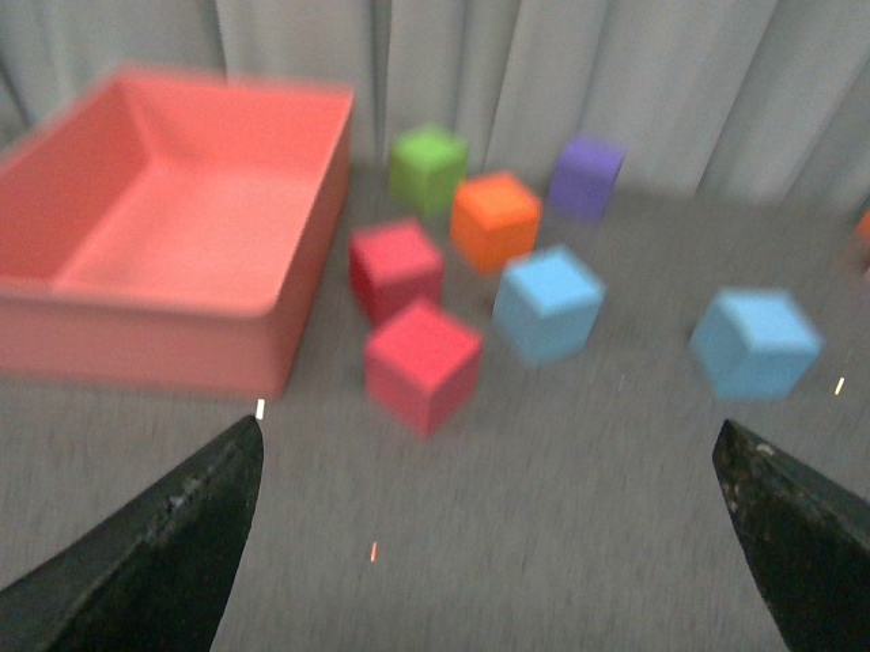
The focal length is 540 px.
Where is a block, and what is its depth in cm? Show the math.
Position in the image: (551, 295)
Endpoints: (516, 261), (581, 346)
Size in pixels = sqrt((581 - 516)^2 + (346 - 261)^2) = 107 px
Actual size: about 8.6 cm
Distance from the camera = focal length * actual size / size in pixels = 540 * 8.6 / 107 = 43.4 cm
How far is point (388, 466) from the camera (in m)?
0.35
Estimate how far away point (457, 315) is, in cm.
46.1
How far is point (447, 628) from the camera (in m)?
0.29
